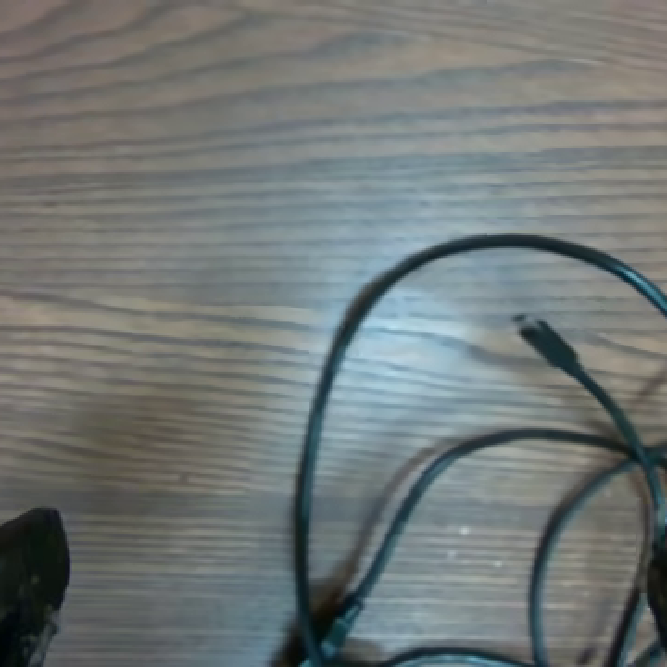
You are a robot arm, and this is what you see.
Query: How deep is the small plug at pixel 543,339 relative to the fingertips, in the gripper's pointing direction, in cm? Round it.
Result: 16 cm.
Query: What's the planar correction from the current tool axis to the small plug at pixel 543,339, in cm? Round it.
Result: 7 cm right, 4 cm down.
